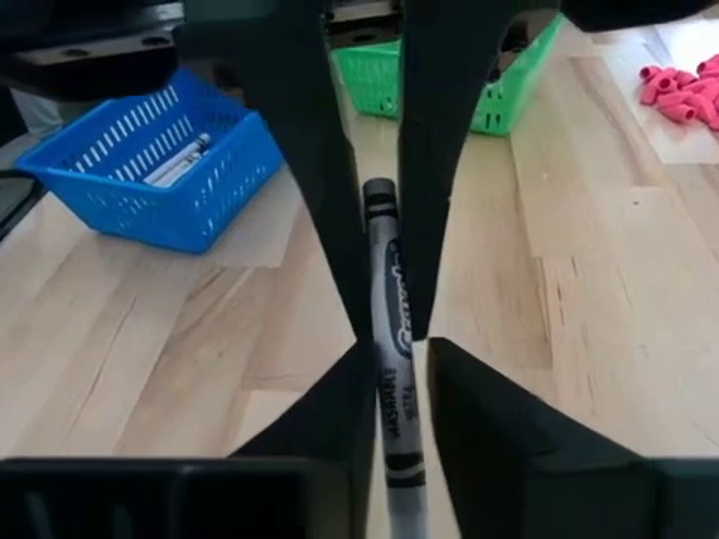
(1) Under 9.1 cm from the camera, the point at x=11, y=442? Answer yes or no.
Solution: no
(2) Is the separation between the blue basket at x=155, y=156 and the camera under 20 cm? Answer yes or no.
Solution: no
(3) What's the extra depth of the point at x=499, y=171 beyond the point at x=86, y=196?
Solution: 5.0 cm
